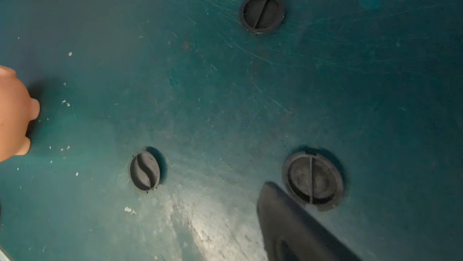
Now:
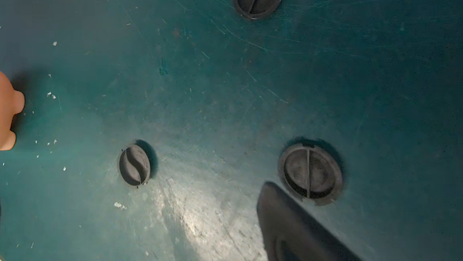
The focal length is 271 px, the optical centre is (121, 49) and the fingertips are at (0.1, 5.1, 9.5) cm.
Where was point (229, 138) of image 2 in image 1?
[236, 146]
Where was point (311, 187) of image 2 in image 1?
[313, 194]
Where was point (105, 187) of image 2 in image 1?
[116, 192]
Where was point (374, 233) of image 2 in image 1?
[374, 239]
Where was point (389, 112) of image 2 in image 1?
[387, 123]
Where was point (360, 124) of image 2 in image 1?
[360, 134]
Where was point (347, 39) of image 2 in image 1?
[347, 53]
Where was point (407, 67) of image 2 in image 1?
[403, 80]
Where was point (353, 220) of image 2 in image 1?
[354, 226]
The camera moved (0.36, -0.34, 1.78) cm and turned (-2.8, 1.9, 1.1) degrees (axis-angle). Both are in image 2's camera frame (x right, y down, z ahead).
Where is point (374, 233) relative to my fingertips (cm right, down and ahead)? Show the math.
Match in image 1: (374, 239)
Lens distortion: small
Without the rotation = (374, 239) rotated by (2.8, -1.9, -1.1) degrees = (353, 210)
Parallax in y = 210 - 233 = -23 px
Pixels from centre = 210 - 49 = 161 px
Depth = (focal length * move down - pixels from centre * move ahead) / parallax = (271 * (-0.34) - 161 * 1.78) / (-23) = (-92.14 - 286.58) / (-23) = -378.72 / (-23) = 16.5 cm
Right of the camera ~ 15.4 cm
Down from the camera ~ 10.5 cm
From the fingertips = (right, down, depth) - fingertips = (15.4, 10.5, 16.5) - (0.1, 5.1, 9.5) = (15.3, 5.4, 7.0) cm
Between the fingers? no
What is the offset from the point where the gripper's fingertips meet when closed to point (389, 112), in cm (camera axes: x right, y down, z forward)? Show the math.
Match in image 1: (387, 123)
Lens distortion: small
Without the rotation = (387, 123) rotated by (2.8, -1.9, -1.1) degrees = (368, 102)
Parallax in x = 368 - 389 = -21 px
Pixels from centre = 368 - 121 = 247 px
Depth = (focal length * move right - pixels from centre * move ahead) / parallax = (271 * 0.36 - 247 * 1.78) / (-21) = (97.56 - 439.66) / (-21) = -342.1 / (-21) = 16.3 cm
Right of the camera ~ 16.1 cm
Down from the camera ~ 3.6 cm
From the fingertips = (right, down, depth) - fingertips = (16.1, 3.6, 16.3) - (0.1, 5.1, 9.5) = (16.0, -1.5, 6.8) cm
Between the fingers? no
